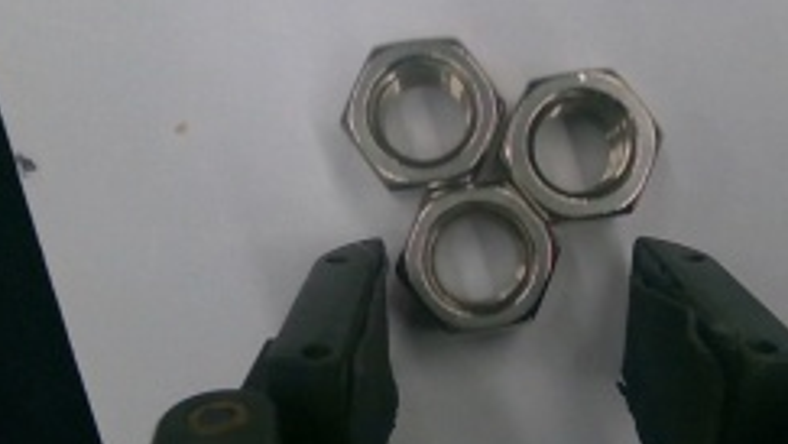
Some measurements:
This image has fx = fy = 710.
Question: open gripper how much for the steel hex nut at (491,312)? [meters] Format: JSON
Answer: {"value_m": 0.023}

